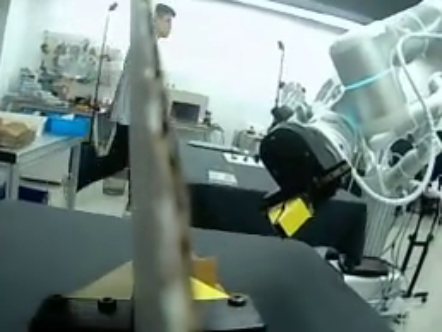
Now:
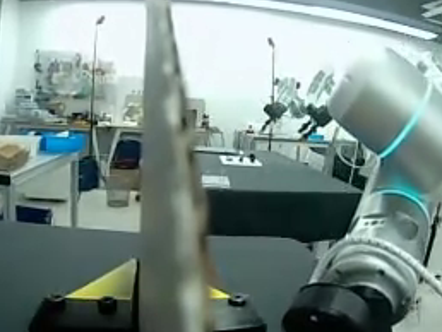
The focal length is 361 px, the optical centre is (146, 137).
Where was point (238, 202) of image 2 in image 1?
[244, 201]
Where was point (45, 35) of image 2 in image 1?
[55, 16]
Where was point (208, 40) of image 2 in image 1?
[218, 36]
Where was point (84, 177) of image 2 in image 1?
[83, 162]
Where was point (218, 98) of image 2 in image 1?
[223, 96]
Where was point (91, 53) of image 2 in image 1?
[100, 39]
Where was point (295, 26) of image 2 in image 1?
[306, 32]
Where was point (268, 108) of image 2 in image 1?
[275, 111]
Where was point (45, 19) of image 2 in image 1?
[57, 0]
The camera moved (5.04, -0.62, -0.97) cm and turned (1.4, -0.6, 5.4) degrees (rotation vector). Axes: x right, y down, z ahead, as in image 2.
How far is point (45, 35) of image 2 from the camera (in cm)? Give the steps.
Match in image 1: (55, 16)
Lens distortion: too large to triangulate
Depth by eye ≈ 493.6 cm
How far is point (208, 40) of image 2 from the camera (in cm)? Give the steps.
Match in image 1: (218, 36)
Lens distortion: too large to triangulate
Depth by eye ≈ 482.0 cm
